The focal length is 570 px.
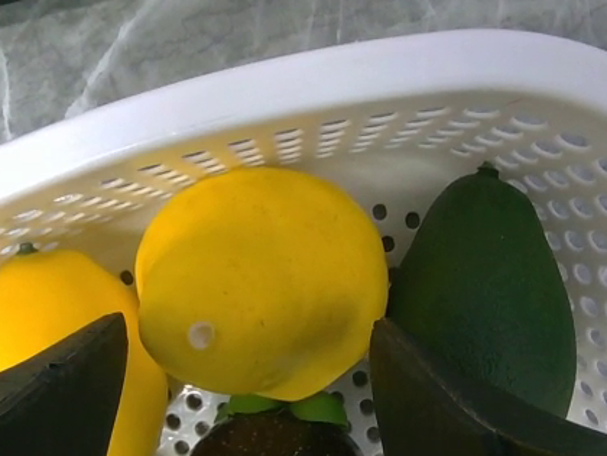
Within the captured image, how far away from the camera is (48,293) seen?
6.09 inches

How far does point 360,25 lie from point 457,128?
64 mm

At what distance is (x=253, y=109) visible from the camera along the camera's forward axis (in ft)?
0.387

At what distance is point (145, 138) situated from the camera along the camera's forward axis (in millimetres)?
119

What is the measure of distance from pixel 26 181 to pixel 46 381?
1.87 inches

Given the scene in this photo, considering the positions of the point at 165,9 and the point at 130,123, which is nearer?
the point at 130,123

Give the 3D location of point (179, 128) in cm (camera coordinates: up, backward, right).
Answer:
(2.1, -11.8, -2.6)

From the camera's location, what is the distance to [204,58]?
20.1 cm

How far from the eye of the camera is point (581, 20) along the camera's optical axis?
0.202 m

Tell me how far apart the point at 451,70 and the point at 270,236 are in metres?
0.060

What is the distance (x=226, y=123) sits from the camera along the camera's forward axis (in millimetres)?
119

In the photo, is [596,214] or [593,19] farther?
[593,19]

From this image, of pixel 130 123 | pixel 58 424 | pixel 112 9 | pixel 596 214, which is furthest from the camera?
pixel 112 9

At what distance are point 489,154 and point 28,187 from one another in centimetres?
13.1

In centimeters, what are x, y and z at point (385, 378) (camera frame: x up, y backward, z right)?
(-3.3, -12.5, 1.8)

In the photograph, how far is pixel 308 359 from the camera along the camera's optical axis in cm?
15.2

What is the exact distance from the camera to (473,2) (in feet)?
0.659

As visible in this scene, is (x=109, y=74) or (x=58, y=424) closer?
(x=58, y=424)

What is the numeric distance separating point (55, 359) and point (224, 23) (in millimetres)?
137

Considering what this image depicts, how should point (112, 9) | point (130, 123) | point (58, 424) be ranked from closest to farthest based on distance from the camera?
point (58, 424), point (130, 123), point (112, 9)

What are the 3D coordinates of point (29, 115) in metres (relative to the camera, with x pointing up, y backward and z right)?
(0.041, -0.203, -0.100)

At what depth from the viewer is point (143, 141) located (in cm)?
11.9

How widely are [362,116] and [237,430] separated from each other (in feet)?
0.343
